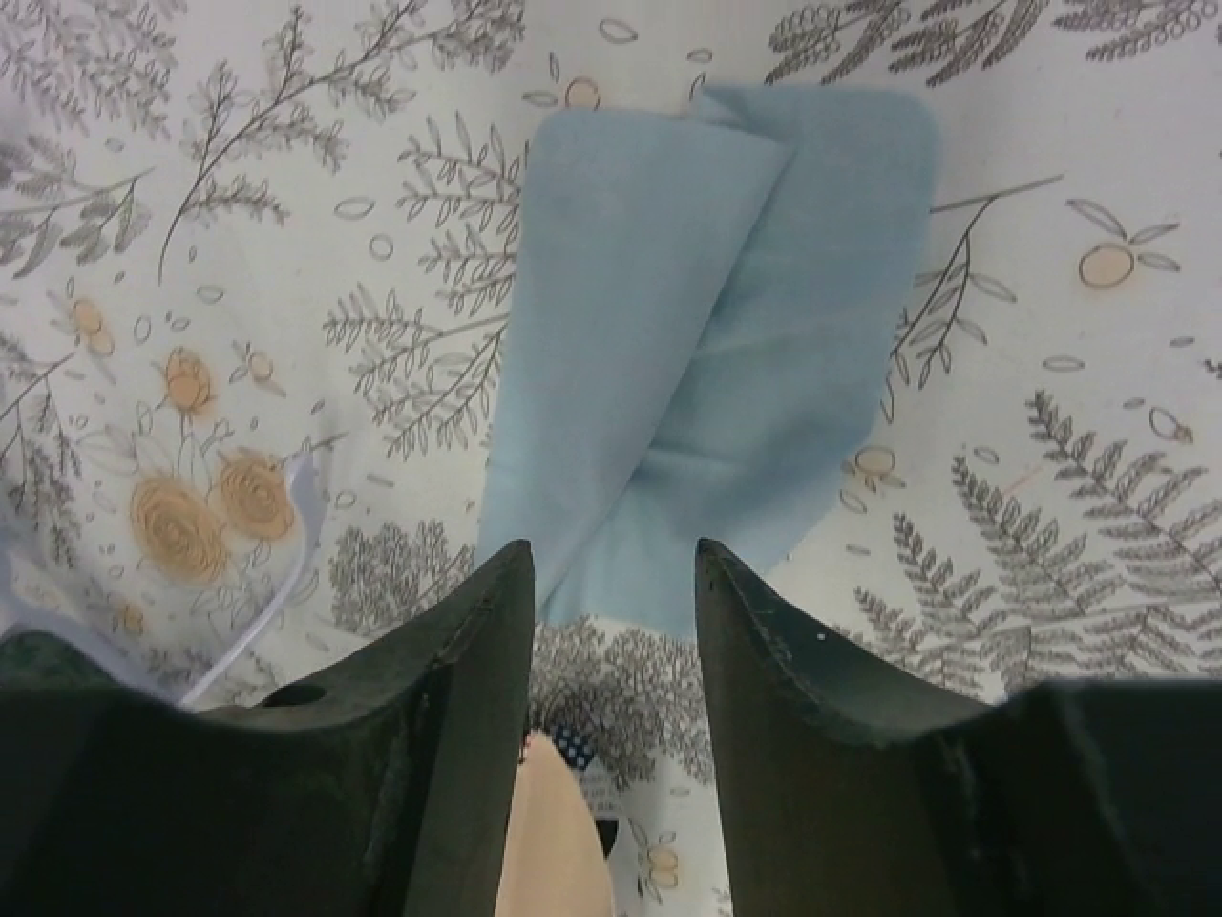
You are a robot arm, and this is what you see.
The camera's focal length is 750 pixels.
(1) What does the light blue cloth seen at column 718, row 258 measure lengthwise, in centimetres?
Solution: 12.8 cm.
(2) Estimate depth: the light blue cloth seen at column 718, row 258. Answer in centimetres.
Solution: 15.5 cm.
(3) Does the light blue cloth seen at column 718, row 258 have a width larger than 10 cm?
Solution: No.
